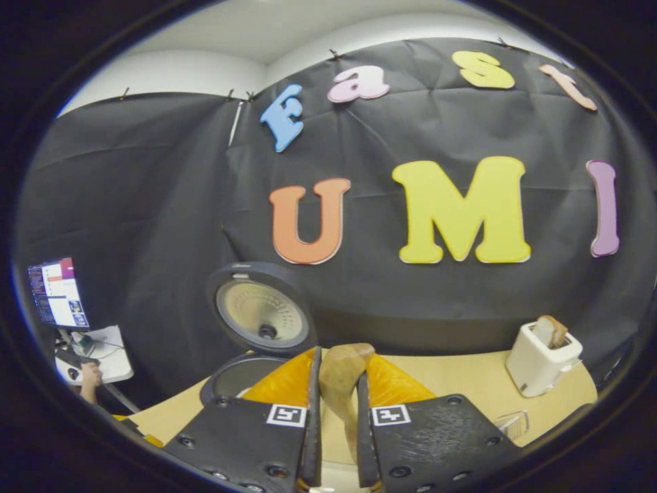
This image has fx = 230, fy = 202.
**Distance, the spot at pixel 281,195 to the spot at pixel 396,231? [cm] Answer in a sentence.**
Measured in 3D, the distance from the spot at pixel 281,195 to the spot at pixel 396,231 is 47.9 cm.

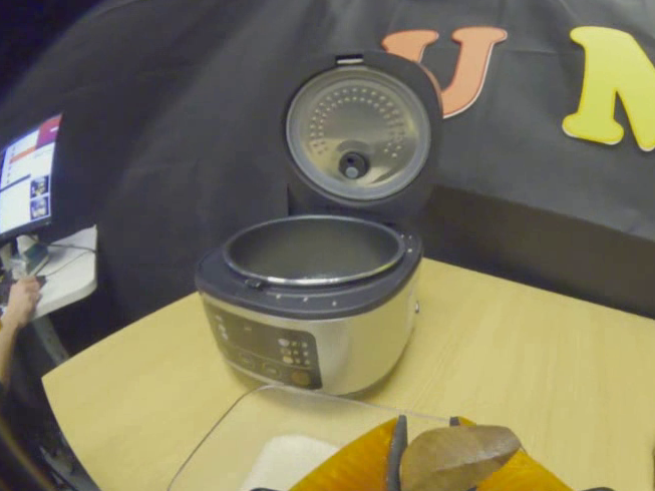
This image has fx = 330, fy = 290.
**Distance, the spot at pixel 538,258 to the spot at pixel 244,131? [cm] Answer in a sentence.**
Measured in 3D, the distance from the spot at pixel 538,258 to the spot at pixel 244,131 is 90.4 cm.

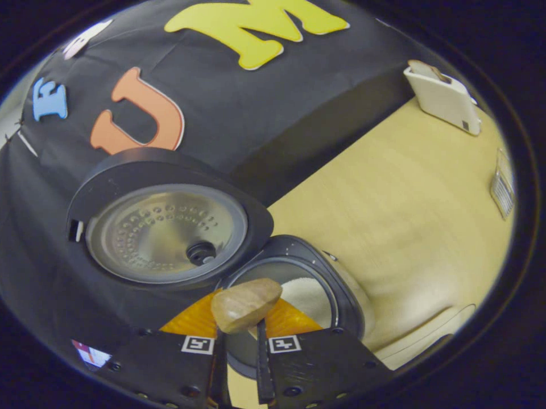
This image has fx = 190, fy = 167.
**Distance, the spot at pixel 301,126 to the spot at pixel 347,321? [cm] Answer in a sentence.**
Measured in 3D, the distance from the spot at pixel 301,126 to the spot at pixel 347,321 is 47.1 cm.

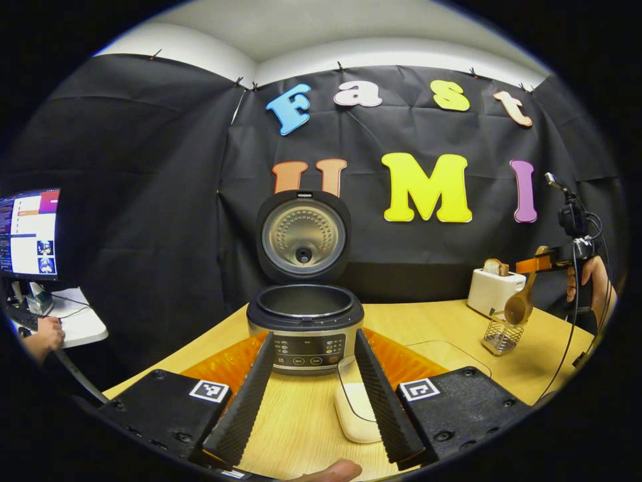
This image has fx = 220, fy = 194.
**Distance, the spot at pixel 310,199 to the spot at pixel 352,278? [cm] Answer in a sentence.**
Measured in 3D, the distance from the spot at pixel 310,199 to the spot at pixel 352,278 is 44.5 cm.

